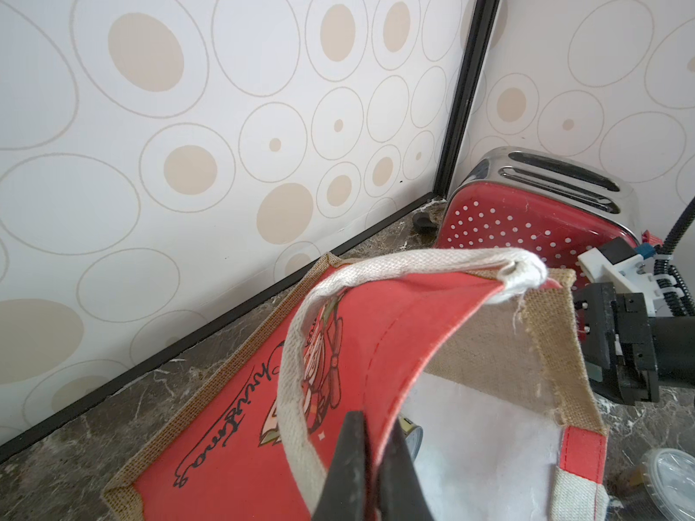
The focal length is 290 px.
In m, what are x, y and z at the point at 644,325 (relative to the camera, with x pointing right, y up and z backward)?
(0.247, -0.051, -0.222)

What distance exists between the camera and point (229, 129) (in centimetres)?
36.7

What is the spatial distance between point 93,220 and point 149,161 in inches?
3.17

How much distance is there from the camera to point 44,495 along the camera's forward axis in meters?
0.328

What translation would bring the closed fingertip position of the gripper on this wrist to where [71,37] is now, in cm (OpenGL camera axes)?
(-22.8, 21.8, -15.7)

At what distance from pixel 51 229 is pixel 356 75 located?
0.403 metres

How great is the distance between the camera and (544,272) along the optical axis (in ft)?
0.377

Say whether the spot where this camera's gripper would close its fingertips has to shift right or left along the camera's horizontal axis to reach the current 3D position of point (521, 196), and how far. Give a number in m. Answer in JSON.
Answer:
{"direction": "right", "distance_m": 0.220}

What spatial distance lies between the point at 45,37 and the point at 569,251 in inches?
21.52

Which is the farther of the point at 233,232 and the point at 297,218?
the point at 297,218

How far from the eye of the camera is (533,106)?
528mm

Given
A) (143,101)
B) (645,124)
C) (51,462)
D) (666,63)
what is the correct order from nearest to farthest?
1. (143,101)
2. (51,462)
3. (666,63)
4. (645,124)

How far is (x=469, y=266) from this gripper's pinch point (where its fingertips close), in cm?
6.9

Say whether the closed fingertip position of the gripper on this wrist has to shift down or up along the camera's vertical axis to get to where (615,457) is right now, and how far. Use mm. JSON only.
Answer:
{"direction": "down", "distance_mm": 175}

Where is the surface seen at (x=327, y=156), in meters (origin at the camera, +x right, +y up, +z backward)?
(-0.030, 0.160, -0.486)

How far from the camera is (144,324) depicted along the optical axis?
1.402 feet

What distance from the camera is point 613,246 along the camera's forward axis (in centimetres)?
29.6

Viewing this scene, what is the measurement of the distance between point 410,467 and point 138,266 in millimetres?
420

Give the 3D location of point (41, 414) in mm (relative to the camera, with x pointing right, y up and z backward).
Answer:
(-376, -179, -391)

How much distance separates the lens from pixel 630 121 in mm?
430

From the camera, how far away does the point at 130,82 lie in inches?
11.37

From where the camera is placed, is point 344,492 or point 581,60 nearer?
point 344,492

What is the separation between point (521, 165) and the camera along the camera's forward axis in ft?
1.344

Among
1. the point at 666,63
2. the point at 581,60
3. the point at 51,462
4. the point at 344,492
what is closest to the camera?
the point at 344,492

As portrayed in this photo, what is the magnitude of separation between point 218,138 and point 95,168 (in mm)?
121

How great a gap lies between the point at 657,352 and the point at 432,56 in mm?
516

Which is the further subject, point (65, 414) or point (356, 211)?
point (356, 211)
